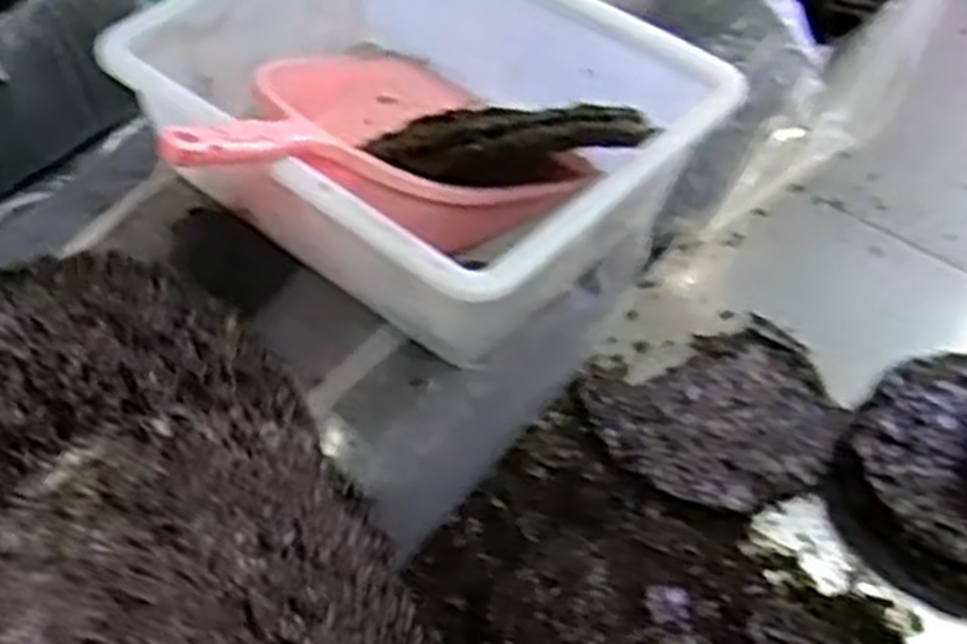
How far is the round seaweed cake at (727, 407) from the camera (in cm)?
87.4
